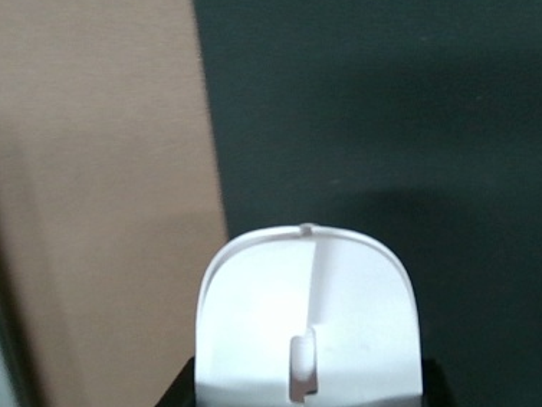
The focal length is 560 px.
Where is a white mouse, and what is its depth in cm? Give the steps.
Pixel: (309, 386)
Endpoints: (196, 378), (420, 378)
Size in pixels = 420 - 196 = 224 px
True size ≈ 5.2 cm
Distance = focal length × true size / size in pixels = 560 × 5.2 / 224 = 13.0 cm
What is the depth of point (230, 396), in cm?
12.9
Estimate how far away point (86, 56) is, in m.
0.201
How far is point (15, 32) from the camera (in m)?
0.200
